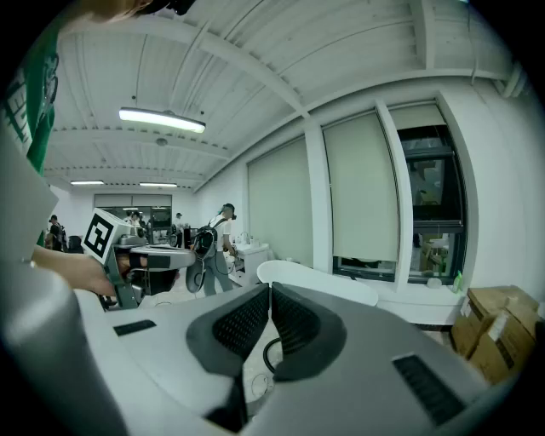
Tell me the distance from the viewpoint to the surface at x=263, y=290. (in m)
Roughly 0.101 m from the viewpoint.
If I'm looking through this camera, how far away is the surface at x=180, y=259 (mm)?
Somewhere near 166 mm.
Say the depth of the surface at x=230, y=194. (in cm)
Depth: 292.1 cm.
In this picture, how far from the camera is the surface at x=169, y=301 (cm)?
About 142.4 cm.
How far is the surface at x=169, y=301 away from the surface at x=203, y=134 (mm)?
The distance is about 2778 mm.
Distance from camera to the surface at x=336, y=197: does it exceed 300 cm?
No.
